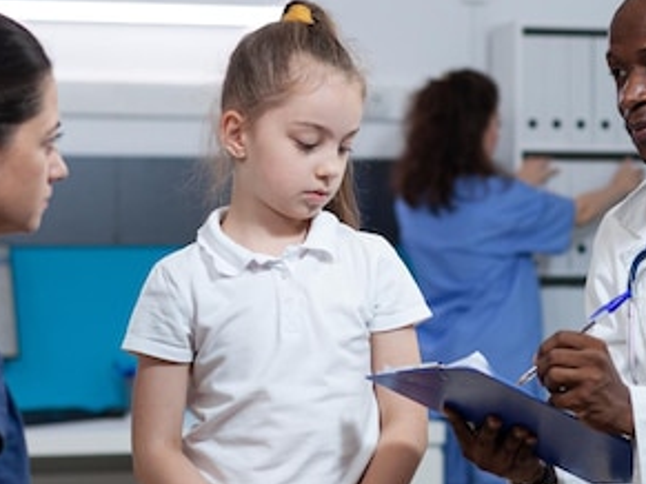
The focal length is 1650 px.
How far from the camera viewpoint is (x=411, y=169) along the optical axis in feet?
15.3

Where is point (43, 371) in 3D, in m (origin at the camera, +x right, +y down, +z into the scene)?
(-0.76, 0.35, 4.48)

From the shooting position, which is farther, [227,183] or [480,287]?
[480,287]

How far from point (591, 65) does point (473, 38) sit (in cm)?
38

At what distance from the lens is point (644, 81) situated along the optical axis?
189 cm

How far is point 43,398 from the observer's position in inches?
175

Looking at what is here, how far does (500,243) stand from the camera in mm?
4634

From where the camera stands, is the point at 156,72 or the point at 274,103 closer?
the point at 274,103

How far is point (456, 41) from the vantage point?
5009mm

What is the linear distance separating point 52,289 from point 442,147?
115 centimetres

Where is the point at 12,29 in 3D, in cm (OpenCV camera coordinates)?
(-26, -18, 139)

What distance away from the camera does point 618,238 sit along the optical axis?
2023 millimetres

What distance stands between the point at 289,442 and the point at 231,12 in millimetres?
3196

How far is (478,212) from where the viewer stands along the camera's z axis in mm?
4613

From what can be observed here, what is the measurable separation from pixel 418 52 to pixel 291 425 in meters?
3.27

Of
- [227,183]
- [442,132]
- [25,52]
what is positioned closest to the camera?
[25,52]

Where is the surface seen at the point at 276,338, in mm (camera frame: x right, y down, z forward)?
(-52, 108, 1845)

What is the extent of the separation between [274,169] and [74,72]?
2.97 meters

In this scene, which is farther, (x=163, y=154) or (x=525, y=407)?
(x=163, y=154)

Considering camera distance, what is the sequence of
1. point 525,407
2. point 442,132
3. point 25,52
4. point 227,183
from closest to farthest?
point 25,52
point 525,407
point 227,183
point 442,132

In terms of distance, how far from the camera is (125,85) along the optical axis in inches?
187

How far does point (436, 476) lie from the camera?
4.06 meters

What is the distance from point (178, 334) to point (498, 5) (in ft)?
11.1
